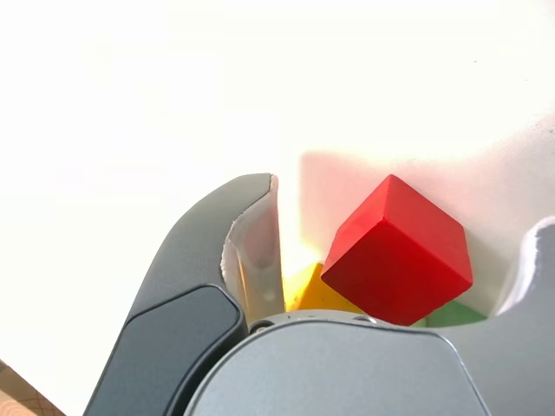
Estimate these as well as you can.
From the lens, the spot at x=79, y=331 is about 0.342 metres away.
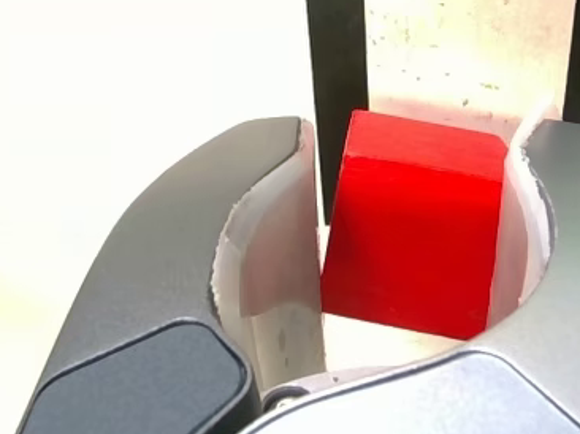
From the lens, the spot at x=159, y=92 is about 0.215 metres away.
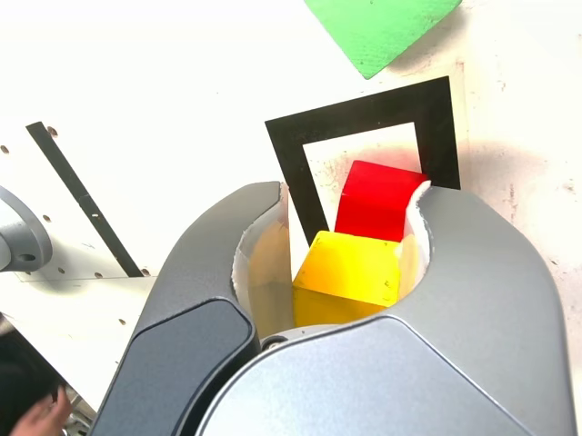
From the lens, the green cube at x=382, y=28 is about 0.126 metres away.
